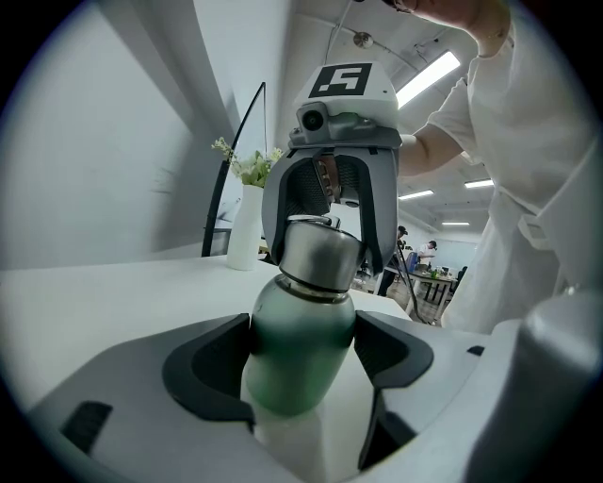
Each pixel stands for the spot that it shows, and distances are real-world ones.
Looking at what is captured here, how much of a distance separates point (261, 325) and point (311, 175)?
5.43 inches

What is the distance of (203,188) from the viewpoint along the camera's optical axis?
851mm

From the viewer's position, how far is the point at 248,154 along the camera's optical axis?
2.612ft

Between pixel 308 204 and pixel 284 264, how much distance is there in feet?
0.312

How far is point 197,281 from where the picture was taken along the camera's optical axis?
246 millimetres

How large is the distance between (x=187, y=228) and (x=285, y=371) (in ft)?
3.449

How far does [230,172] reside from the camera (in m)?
0.575

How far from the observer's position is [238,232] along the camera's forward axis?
37.5cm

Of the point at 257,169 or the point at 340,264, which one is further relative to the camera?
the point at 257,169

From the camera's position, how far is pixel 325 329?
0.254ft

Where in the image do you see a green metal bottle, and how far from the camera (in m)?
(300, 344), 0.075 m

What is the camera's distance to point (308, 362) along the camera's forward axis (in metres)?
0.075

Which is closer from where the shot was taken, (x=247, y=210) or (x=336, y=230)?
(x=336, y=230)

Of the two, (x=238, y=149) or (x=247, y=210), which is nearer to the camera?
(x=247, y=210)

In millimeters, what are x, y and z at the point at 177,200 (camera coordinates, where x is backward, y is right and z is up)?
(-637, -696, 230)

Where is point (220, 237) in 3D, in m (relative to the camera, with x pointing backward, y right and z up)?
(-1.477, -0.903, 0.046)

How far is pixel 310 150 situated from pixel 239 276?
323 millimetres

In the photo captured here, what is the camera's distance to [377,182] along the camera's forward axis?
8.7 cm
